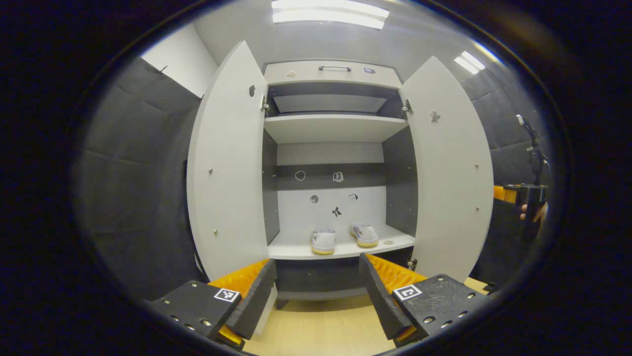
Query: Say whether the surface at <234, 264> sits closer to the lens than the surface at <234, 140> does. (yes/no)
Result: Yes
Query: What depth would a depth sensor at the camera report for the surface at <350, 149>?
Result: 754 mm or so.
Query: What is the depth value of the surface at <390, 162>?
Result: The surface at <390, 162> sits about 666 mm away.
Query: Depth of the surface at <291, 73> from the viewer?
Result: Depth: 465 mm.
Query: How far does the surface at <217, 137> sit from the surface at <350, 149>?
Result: They're about 639 mm apart.
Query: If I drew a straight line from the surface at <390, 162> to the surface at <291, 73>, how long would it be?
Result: About 604 mm apart.
